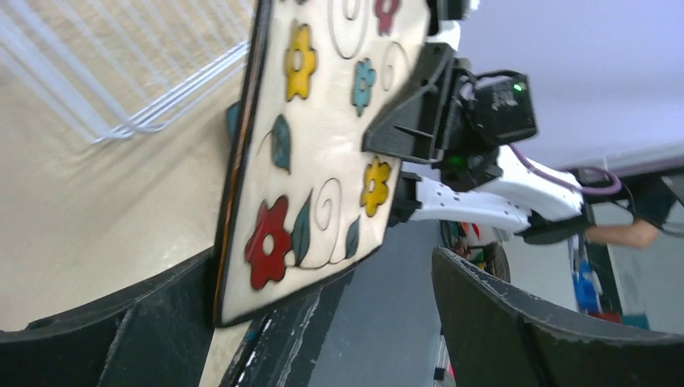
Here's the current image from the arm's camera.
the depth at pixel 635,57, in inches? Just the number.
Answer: 23.3
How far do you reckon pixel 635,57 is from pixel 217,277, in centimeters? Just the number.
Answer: 76.3
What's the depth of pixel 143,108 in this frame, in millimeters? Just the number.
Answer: 390
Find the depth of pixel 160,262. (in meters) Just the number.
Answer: 0.375
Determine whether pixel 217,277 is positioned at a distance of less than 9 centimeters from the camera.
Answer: no
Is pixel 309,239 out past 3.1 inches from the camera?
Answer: yes
